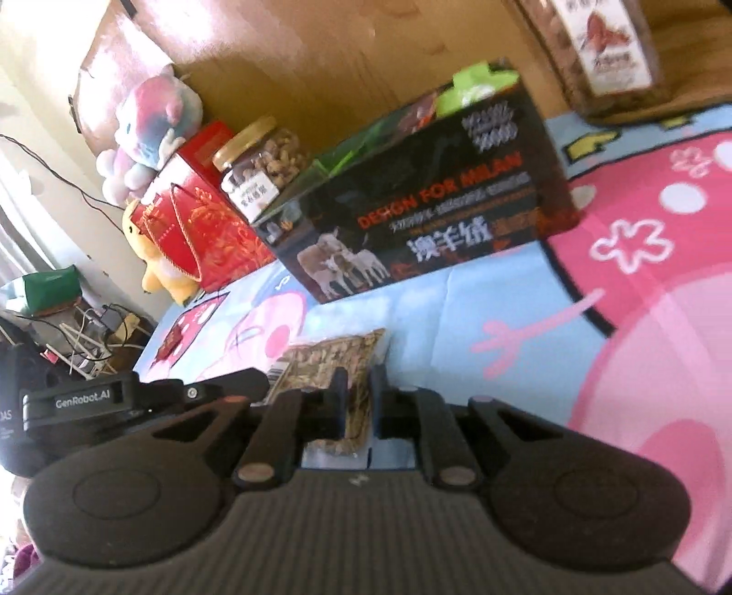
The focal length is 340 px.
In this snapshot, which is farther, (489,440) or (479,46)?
(479,46)

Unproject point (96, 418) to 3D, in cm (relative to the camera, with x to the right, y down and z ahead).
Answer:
(-11.4, 5.4, 10.8)

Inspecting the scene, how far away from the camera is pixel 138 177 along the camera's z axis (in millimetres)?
399

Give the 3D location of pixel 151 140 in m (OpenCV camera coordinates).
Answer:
(-0.270, -0.200, 0.352)

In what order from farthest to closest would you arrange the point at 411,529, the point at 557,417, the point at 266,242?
1. the point at 266,242
2. the point at 557,417
3. the point at 411,529

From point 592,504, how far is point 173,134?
487 millimetres

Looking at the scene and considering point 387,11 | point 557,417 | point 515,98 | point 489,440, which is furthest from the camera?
point 387,11

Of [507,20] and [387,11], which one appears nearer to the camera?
[507,20]

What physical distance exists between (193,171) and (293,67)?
0.180 m

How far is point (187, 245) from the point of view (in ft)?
1.492

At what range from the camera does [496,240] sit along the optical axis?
17.6 centimetres

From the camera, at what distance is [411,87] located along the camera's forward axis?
343 millimetres

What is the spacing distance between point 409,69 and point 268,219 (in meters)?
0.262

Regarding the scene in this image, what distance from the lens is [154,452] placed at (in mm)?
55

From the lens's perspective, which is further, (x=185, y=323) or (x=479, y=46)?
(x=185, y=323)

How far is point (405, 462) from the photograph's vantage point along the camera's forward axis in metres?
0.128

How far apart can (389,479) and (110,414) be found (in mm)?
126

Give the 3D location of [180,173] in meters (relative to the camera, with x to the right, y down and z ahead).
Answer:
(-0.217, -0.148, 0.358)

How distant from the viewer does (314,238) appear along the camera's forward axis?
0.218m

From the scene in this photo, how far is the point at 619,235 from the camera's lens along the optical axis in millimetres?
130

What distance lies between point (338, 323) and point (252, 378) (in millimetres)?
88

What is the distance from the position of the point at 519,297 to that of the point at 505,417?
8.9cm

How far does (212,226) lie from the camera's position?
1.363 feet
